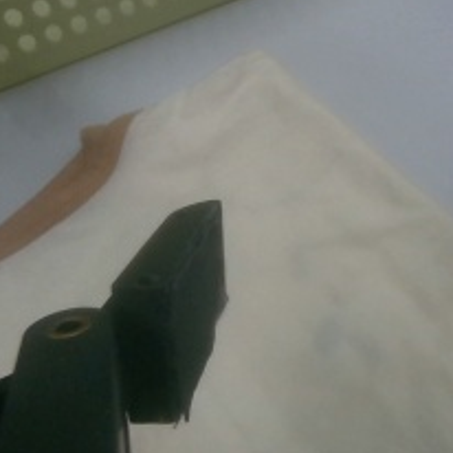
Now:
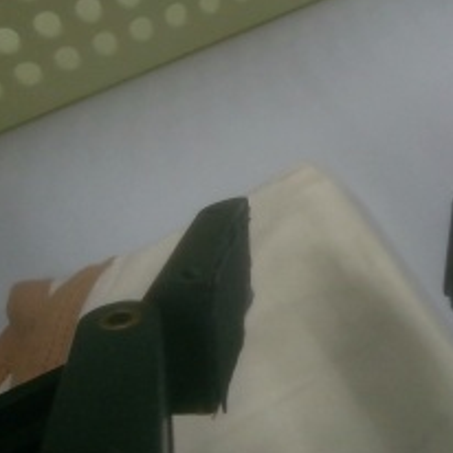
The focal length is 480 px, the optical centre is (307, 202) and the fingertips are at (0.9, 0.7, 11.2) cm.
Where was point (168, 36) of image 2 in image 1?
[166, 5]
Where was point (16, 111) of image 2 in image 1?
[69, 52]
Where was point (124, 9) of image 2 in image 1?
out of view
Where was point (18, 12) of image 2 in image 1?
out of view
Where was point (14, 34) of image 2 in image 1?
out of view
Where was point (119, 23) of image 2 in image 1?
out of view
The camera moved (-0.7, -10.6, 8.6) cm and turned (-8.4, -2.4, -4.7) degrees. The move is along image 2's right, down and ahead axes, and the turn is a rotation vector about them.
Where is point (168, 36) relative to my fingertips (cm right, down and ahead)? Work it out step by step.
Same point in image 1: (166, 5)
Lens distortion: small
Corrected for the turn = (166, 5) rotated by (8.4, 2.4, 4.7) degrees = (198, -91)
Disparity in y = -91 - 36 = -127 px
Pixels from centre = -91 - 202 = -293 px
Depth = (focal length * move down - pixels from centre * move ahead) / disparity = (480 * (-10.6) - (-293) * 8.6) / (-127) = (-5088 - (-2519.8)) / (-127) = -2568.2 / (-127) = 20.2 cm
Right of the camera = (x - centre x) * depth / focal length = (168 - 307) * 20.2 / 480 = -5.8 cm
Down from the camera = (y - centre y) * depth / focal length = (36 - 202) * 20.2 / 480 = -7.0 cm
From the fingertips = (right, down, depth) - fingertips = (-5.8, -7.0, 20.2) - (0.9, 0.7, 11.2) = (-6.7, -7.7, 9.0) cm
Is that point where the fingertips would close? no
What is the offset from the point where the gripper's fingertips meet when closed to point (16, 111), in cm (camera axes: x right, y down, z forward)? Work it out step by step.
Same point in image 1: (69, 52)
Lens distortion: small
Corrected for the turn = (69, 52) rotated by (8.4, 2.4, 4.7) degrees = (96, -45)
Disparity in y = -45 - 111 = -156 px
Pixels from centre = -45 - 202 = -247 px
Depth = (focal length * move down - pixels from centre * move ahead) / disparity = (480 * (-10.6) - (-247) * 8.6) / (-156) = (-5088 - (-2124.2)) / (-156) = -2963.8 / (-156) = 19.0 cm
Right of the camera = (x - centre x) * depth / focal length = (16 - 307) * 19.0 / 480 = -11.5 cm
Down from the camera = (y - centre y) * depth / focal length = (111 - 202) * 19.0 / 480 = -3.6 cm
From the fingertips = (right, down, depth) - fingertips = (-11.5, -3.6, 19.0) - (0.9, 0.7, 11.2) = (-12.4, -4.3, 7.8) cm
Is that point where the fingertips would close? no
